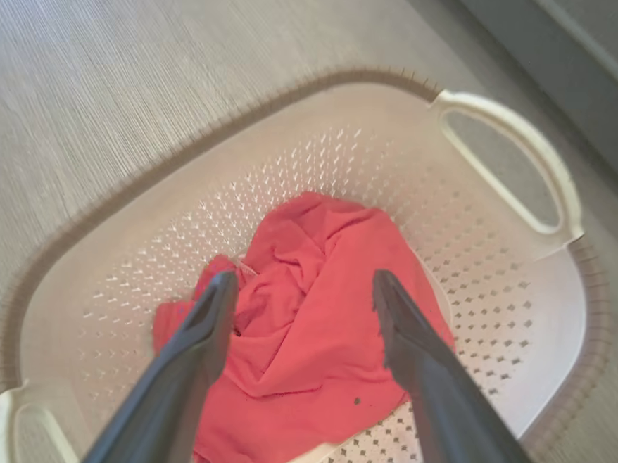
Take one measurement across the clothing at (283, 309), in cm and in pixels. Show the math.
True span ~ 17.9 cm
Edges: (253, 236), (340, 443)
Span in the image = sqrt((340 - 253)**2 + (443 - 236)**2) = 225 px
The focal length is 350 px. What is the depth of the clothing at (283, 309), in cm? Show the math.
Depth = focal length * true span / span in the image = 350 * 17.9 / 225 = 27.8 cm
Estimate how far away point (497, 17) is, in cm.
33.6
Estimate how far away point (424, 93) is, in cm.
20.8
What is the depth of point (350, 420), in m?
0.275
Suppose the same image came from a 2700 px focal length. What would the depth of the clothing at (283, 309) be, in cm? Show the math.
Depth = focal length * true span / span in the image = 2700 * 17.9 / 225 = 214.8 cm
